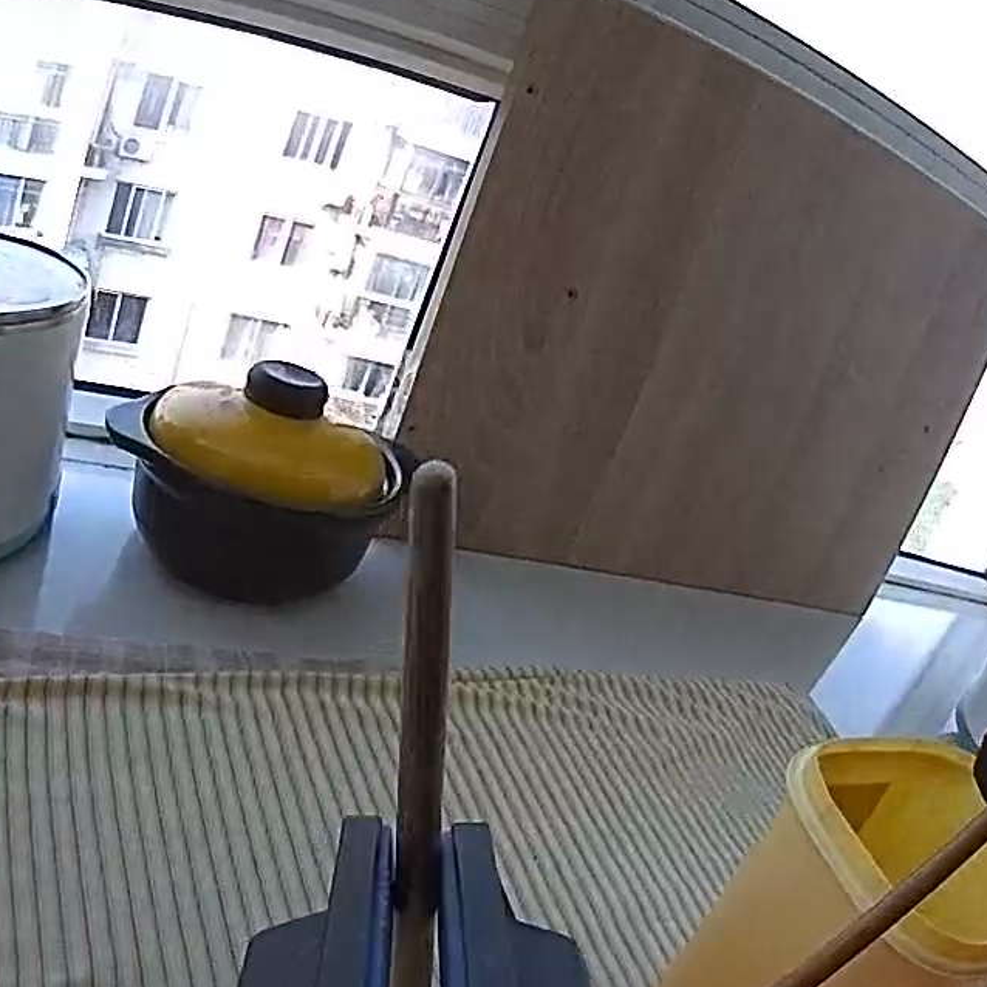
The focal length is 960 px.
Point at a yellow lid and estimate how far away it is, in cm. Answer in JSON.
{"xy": [260, 437], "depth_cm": 52.1}
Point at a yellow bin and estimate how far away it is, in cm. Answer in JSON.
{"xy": [809, 884], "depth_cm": 31.1}
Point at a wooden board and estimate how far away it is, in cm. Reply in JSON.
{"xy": [707, 345], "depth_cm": 67.2}
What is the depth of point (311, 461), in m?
0.529
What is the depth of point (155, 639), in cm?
49.4
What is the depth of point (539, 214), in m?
0.581
